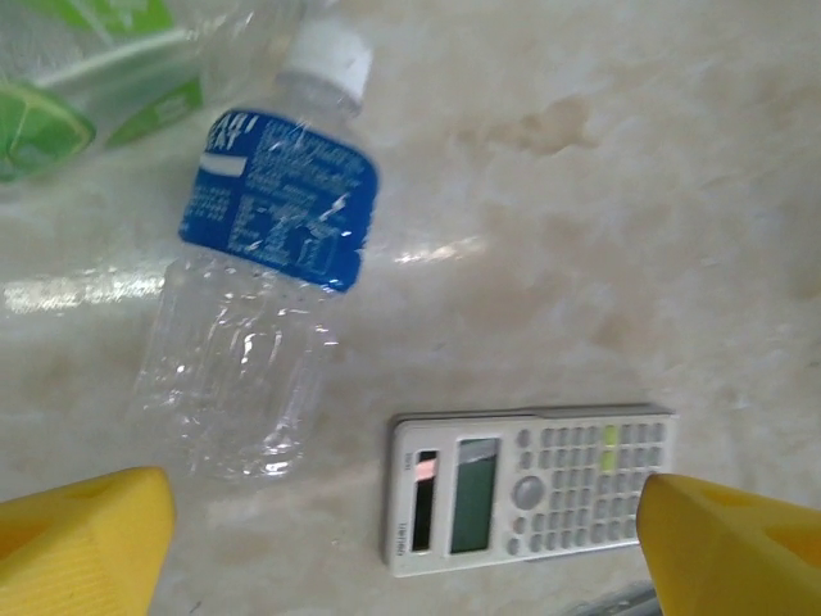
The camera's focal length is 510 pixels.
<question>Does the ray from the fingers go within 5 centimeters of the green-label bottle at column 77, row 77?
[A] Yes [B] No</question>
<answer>[B] No</answer>
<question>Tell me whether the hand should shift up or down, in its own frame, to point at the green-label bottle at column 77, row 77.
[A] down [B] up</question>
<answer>[B] up</answer>
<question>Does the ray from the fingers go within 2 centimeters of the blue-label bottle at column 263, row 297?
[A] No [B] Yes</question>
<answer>[A] No</answer>
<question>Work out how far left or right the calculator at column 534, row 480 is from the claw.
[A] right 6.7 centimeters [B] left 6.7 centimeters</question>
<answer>[A] right 6.7 centimeters</answer>
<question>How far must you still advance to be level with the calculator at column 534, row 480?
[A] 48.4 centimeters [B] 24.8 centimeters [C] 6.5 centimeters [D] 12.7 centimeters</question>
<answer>[D] 12.7 centimeters</answer>
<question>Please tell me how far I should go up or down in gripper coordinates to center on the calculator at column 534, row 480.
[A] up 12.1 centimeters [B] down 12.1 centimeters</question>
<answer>[B] down 12.1 centimeters</answer>
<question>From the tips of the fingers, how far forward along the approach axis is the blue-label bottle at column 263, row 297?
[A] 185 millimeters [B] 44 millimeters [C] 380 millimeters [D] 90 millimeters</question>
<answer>[D] 90 millimeters</answer>
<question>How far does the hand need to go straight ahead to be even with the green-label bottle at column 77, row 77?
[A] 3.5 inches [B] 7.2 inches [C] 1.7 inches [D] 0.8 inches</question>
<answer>[A] 3.5 inches</answer>
